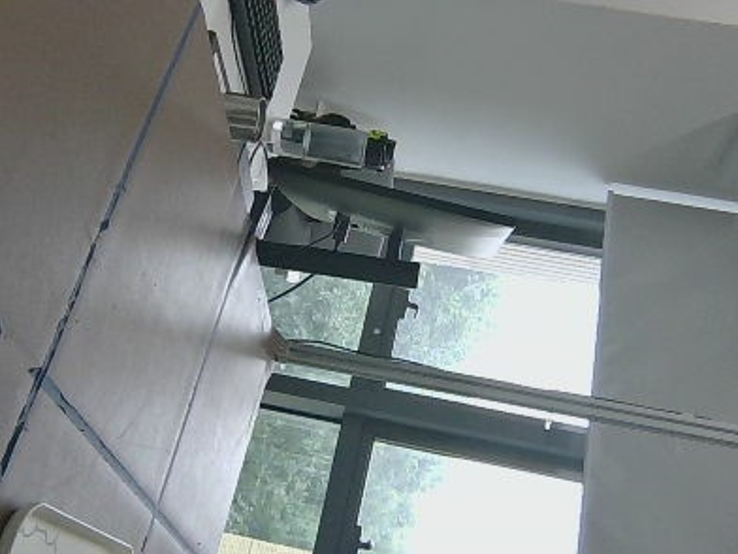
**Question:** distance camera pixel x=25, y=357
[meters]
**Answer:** Maybe 0.610 m.

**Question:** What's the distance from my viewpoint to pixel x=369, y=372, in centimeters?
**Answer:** That's 149.6 cm.

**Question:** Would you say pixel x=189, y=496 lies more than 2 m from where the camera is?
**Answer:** no

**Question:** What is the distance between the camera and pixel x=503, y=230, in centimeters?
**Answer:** Roughly 112.6 cm from the viewpoint.

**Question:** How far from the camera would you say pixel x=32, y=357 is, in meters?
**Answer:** Roughly 0.620 m.

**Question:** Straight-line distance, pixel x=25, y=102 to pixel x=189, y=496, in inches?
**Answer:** They're about 27.3 in apart.

